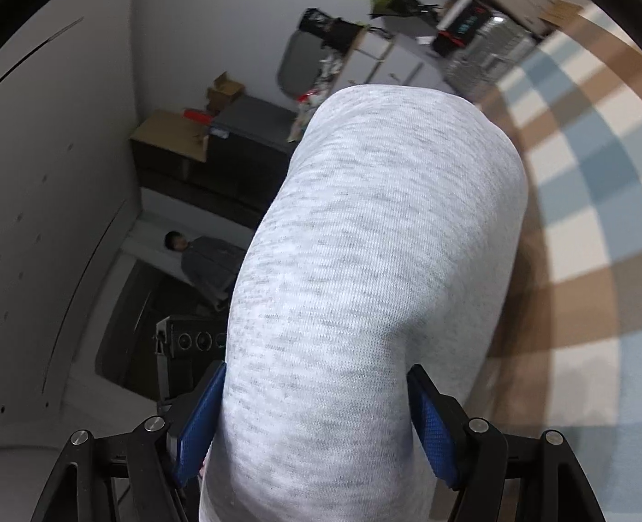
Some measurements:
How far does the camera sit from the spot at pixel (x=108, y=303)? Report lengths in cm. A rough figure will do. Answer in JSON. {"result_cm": 264}
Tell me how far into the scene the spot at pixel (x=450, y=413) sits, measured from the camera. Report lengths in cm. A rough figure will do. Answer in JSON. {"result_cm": 8}
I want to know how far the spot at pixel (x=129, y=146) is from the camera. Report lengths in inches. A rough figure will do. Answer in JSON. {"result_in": 86}
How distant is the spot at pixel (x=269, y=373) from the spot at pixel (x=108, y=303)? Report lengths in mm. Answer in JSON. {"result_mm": 3585}
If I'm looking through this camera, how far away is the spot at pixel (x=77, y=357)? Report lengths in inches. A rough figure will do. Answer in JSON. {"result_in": 90}
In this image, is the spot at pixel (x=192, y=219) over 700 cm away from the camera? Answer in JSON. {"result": false}
